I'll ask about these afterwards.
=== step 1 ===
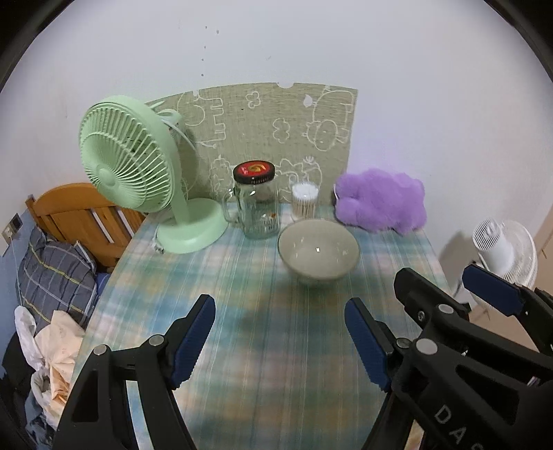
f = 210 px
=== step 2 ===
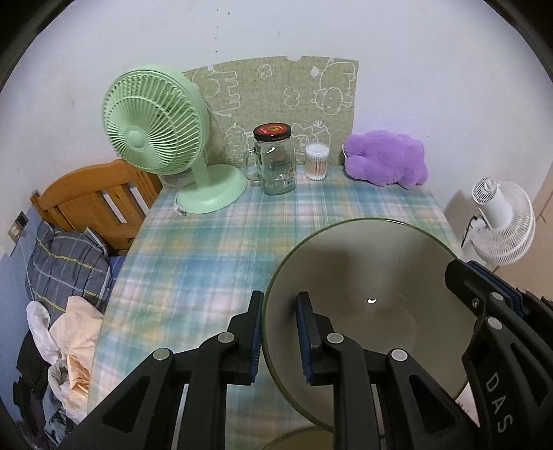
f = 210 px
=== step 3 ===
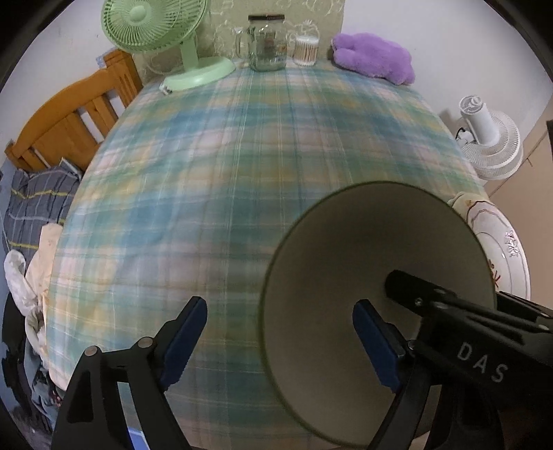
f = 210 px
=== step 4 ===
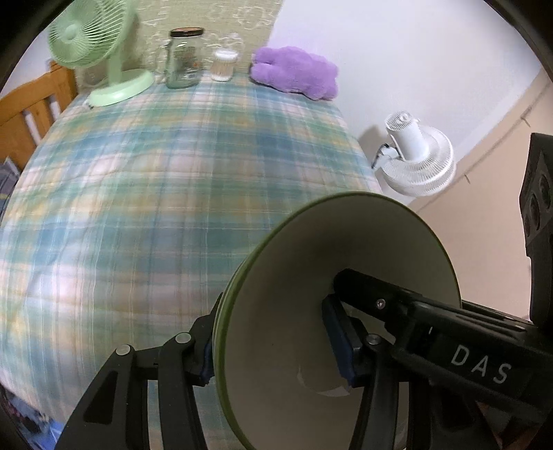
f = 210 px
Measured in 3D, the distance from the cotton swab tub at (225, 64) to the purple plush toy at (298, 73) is 6.6 in.
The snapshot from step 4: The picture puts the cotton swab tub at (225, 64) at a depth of 13.3 in.
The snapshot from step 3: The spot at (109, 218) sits 7.8 in from the camera.
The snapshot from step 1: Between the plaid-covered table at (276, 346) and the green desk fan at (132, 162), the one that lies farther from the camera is the plaid-covered table.
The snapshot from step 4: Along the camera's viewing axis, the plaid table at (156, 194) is 8.7 in out.
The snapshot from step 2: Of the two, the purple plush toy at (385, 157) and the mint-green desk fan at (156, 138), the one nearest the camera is the mint-green desk fan.
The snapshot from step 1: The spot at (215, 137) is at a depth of 15.8 in.
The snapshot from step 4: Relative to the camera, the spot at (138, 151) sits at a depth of 9.3 in.
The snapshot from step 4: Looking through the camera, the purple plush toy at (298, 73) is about 14.8 in away.
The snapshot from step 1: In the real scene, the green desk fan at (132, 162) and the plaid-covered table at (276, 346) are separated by 12.3 in, point to point.
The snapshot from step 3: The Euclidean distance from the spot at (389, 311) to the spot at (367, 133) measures 9.9 in.
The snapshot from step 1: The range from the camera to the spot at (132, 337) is 10.4 in.
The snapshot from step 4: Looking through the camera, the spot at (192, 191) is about 9.3 in away.
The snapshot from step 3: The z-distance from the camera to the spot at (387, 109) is 11.8 in.
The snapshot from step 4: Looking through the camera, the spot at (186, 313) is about 7.1 in away.
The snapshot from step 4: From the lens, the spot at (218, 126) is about 11.8 in away.
